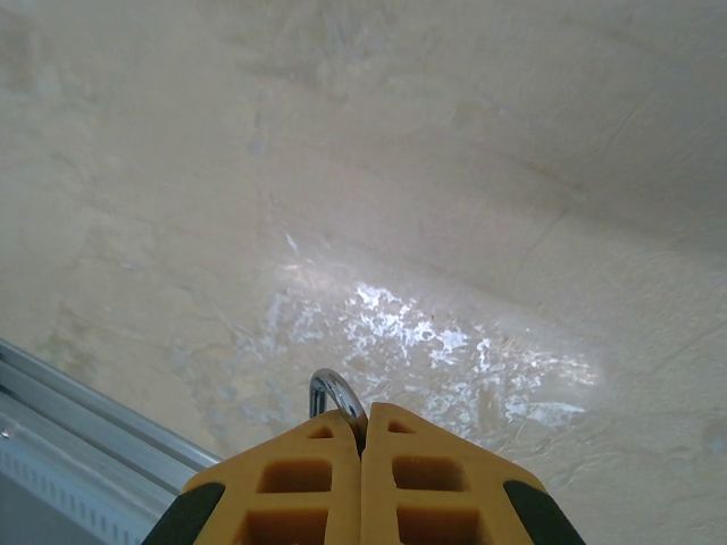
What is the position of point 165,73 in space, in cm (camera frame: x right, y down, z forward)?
(-9.0, -9.0, 20.4)

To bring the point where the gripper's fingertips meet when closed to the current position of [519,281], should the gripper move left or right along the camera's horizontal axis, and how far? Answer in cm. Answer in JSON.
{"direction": "right", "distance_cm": 5.8}

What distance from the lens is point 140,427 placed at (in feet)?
0.92

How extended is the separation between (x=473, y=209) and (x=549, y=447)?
9.9 centimetres

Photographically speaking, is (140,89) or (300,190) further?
(140,89)

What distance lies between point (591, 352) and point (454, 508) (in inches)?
4.85

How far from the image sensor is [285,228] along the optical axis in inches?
7.84

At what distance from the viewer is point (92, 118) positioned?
230 millimetres

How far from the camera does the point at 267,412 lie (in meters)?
0.23

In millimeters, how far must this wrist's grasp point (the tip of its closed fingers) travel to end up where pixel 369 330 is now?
102

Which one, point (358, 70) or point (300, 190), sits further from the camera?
point (300, 190)

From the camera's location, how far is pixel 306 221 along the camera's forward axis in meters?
0.19

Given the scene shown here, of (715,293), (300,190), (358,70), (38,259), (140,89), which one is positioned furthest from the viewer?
(38,259)

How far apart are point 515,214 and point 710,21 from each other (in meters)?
0.07

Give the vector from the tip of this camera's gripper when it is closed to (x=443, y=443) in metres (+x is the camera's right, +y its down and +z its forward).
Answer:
(0.013, -0.005, -0.018)

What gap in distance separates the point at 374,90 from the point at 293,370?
0.435ft

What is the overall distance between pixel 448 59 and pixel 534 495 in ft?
0.46

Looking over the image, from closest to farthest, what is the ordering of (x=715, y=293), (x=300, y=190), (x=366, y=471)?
1. (x=366, y=471)
2. (x=715, y=293)
3. (x=300, y=190)

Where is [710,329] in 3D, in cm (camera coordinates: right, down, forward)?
(11.3, 1.9, 14.4)

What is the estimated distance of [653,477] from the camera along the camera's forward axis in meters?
0.16

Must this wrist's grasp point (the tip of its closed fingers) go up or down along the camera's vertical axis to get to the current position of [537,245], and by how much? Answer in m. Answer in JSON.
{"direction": "up", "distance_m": 0.042}

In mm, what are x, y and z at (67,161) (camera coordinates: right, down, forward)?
(-163, -60, 246)

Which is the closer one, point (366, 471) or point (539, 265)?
point (366, 471)

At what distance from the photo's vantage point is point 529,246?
0.524 ft

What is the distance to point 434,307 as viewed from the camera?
0.592 ft

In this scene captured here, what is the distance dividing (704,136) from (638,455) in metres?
0.11

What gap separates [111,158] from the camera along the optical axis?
0.759 feet
